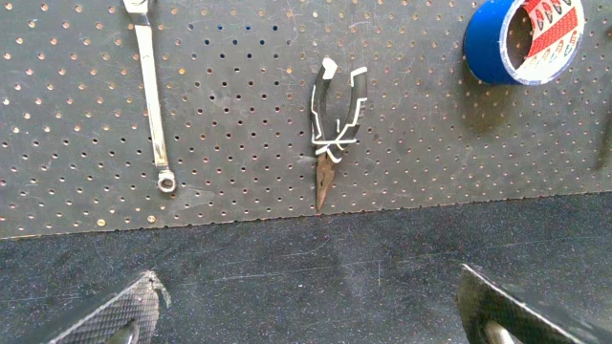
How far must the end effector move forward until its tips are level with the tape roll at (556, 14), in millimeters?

About 280 mm

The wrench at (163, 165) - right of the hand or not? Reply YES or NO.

NO

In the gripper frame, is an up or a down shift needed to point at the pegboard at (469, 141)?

Down

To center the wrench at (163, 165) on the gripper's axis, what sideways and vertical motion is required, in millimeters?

Left by 157 mm, then down by 63 mm

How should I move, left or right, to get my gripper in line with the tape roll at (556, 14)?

Right

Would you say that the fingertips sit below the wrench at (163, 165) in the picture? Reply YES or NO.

YES

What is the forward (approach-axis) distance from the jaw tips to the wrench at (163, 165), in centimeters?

About 21.2 cm

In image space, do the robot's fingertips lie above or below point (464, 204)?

Below

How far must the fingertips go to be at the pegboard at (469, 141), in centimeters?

About 35.5 cm

